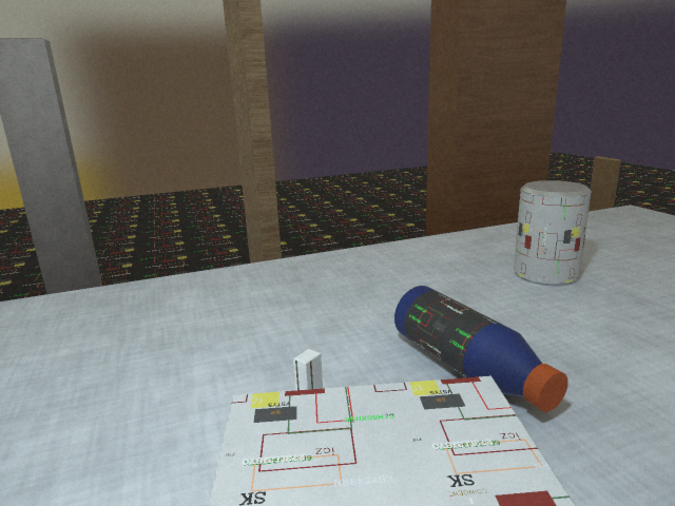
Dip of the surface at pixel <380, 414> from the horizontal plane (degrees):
0°
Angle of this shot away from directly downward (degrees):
71°
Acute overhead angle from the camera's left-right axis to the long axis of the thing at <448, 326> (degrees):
61°
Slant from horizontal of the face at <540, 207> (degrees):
90°
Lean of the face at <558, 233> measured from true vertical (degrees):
0°
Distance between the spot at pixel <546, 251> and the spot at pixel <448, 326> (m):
0.224 meters
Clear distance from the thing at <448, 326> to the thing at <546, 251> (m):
0.163 meters
